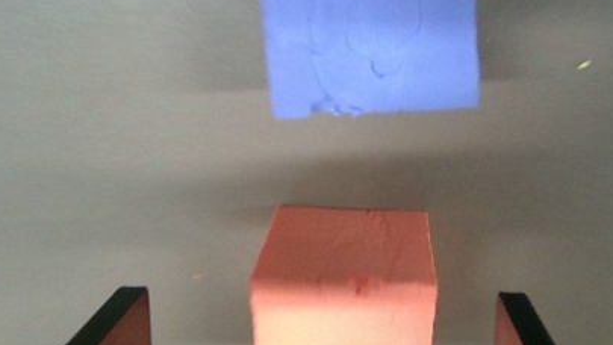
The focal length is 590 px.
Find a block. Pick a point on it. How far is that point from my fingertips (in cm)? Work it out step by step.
Where the fingertips would meet: pixel (323, 325), depth ≈ 16.4 cm
Block: pixel (344, 279), depth ≈ 19.6 cm
Forward = object depth - fingertip depth = 19.6 - 16.4 = 3.2 cm
Right of the fingertips ≈ 0.5 cm
Down from the fingertips ≈ -0.3 cm
Distance = sqrt(forward^2 + right^2 + down^2) = sqrt(3.2^2 + 0.5^2 + (-0.3)^2) = 3.3 cm
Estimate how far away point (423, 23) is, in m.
0.165
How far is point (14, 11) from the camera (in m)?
0.226
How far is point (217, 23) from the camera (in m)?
0.226
